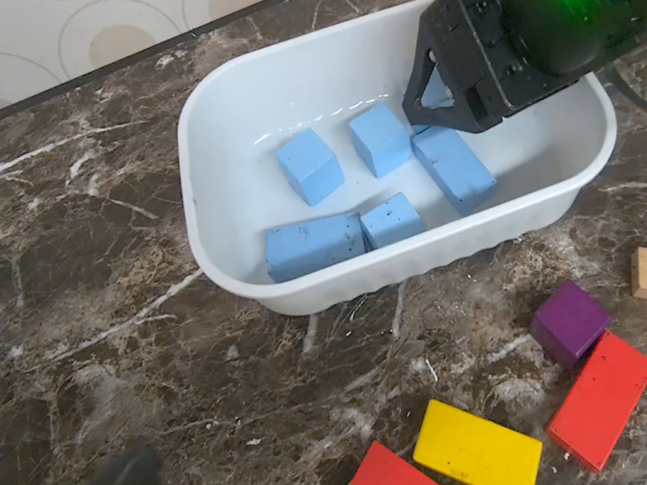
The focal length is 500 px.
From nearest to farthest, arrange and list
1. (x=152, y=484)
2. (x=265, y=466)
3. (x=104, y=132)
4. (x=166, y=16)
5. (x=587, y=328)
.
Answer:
(x=152, y=484)
(x=587, y=328)
(x=265, y=466)
(x=104, y=132)
(x=166, y=16)

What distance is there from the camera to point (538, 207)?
0.253 metres

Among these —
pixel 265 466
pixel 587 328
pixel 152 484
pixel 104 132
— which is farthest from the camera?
pixel 104 132

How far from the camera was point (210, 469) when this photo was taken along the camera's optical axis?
11.61 inches

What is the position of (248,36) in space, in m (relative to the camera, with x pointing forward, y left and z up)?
(0.439, 0.063, 0.170)

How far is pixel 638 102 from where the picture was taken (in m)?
0.321

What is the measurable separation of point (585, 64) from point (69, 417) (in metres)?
0.336

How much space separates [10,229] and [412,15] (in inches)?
12.53

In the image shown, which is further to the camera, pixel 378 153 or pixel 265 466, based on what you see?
pixel 378 153

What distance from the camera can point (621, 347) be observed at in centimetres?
24.8

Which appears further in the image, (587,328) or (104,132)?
(104,132)

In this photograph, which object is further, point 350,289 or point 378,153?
point 378,153

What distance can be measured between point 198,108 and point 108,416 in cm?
17.5

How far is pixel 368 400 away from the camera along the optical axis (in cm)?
28.7

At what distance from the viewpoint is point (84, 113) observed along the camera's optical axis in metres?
0.439

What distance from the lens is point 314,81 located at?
345 mm

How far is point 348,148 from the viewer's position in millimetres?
357

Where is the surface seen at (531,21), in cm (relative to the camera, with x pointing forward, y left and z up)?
(21.0, -9.6, 9.6)

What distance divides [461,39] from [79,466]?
296mm

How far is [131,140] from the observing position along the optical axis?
1.358 ft

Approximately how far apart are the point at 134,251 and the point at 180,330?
0.069 m

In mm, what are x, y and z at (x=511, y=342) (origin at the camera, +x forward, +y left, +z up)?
(279, -109, -54)

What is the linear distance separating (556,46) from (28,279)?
0.360 m
